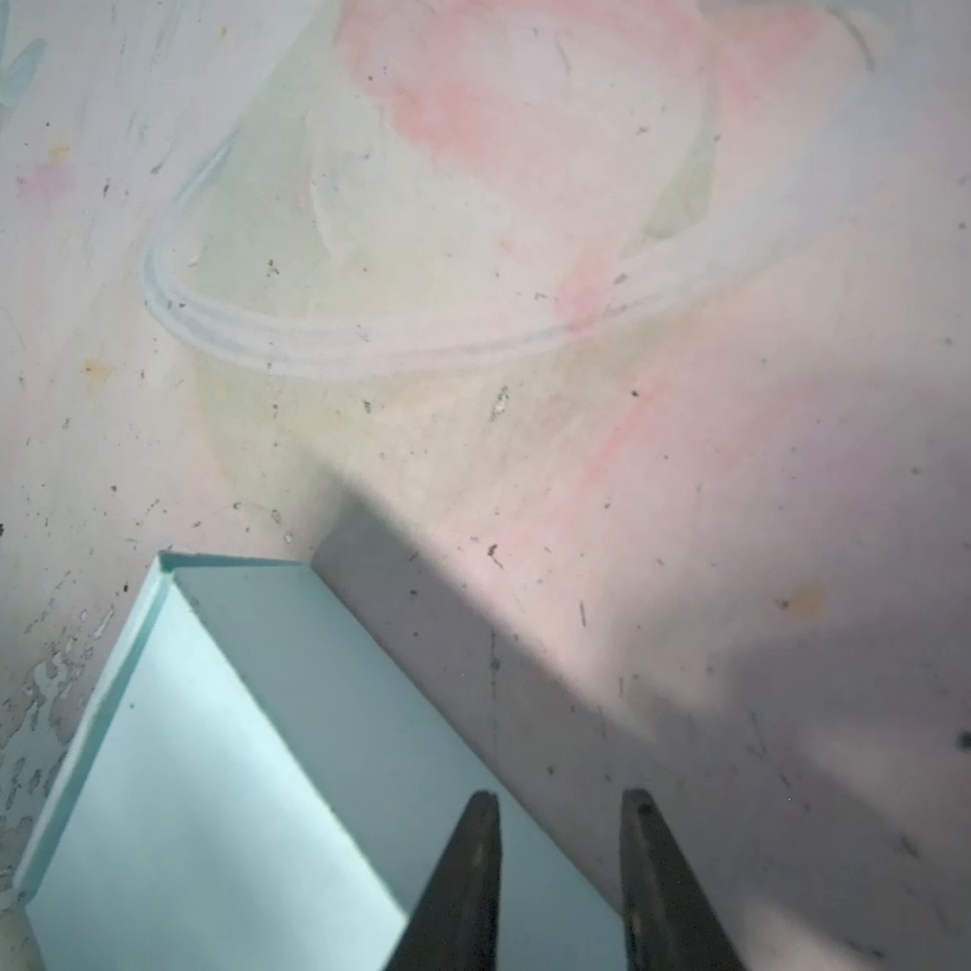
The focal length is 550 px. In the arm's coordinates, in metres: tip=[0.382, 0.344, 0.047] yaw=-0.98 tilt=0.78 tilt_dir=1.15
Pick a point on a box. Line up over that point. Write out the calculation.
Box: pixel (199, 799)
Where the gripper would land: (611, 773)
Offset right in the picture ≈ -0.081 m
Offset up in the picture ≈ -0.004 m
Picture right, in the arm's axes = (cos(yaw), sin(yaw)) = (cos(-0.98), sin(-0.98)) = (0.557, -0.830)
Picture up, in the arm's axes = (-sin(yaw), cos(yaw)) = (0.830, 0.557)
Move = offset right × picture right + offset up × picture up = -0.081 × (0.557, -0.830) + (-0.004) × (0.830, 0.557) = (-0.048, 0.065) m
Goal = tip + move = (0.382, 0.344) + (-0.048, 0.065) = (0.334, 0.409) m
Distance to move = √((-0.048)² + 0.065²) = 0.081 m
Already lined up (within 0.02 m)? 0.081 ≥ 0.02, so no
